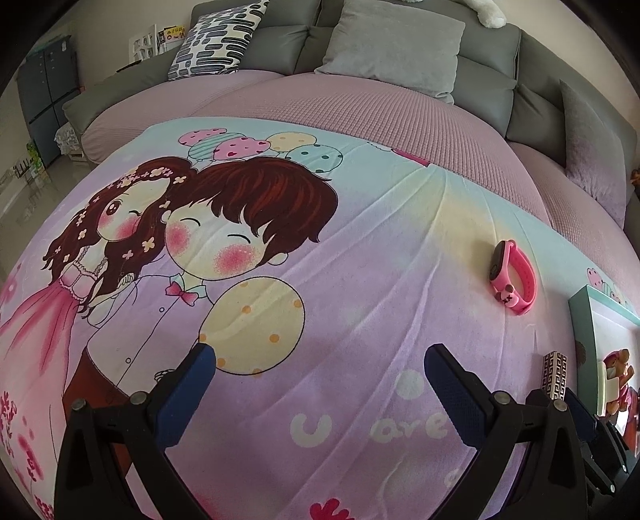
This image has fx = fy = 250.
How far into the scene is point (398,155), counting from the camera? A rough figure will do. Depth: 26 centimetres.
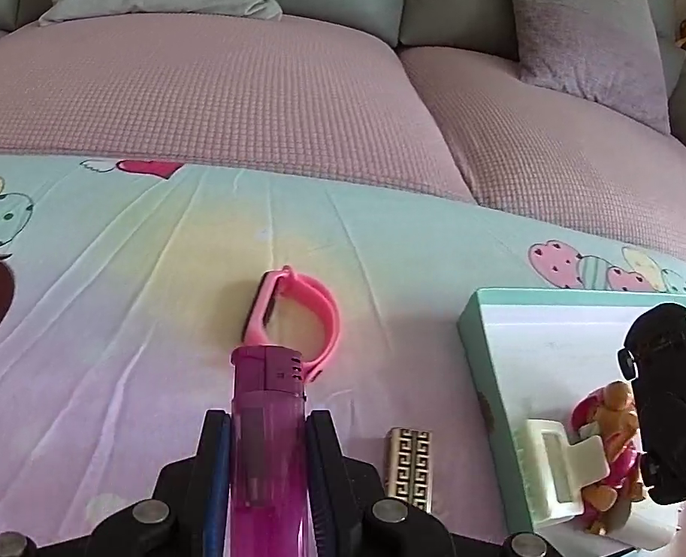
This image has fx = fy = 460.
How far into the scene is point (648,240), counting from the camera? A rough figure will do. Depth: 47 centimetres.
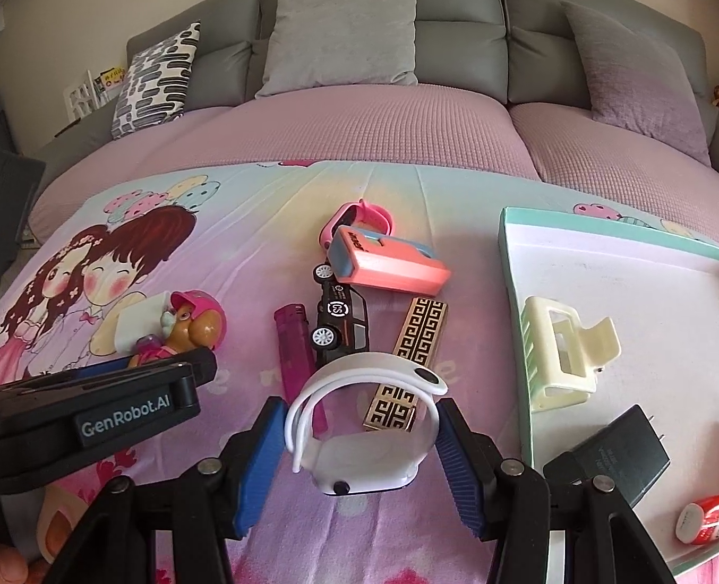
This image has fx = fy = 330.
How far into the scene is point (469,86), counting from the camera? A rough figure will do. Depth: 70 centimetres.
